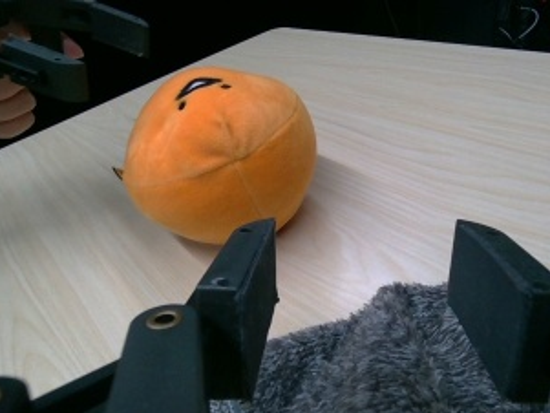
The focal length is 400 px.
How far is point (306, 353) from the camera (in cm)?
17.9
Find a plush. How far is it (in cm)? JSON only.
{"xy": [216, 174], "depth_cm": 21.3}
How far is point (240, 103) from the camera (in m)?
0.218
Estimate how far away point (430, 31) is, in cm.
155.6
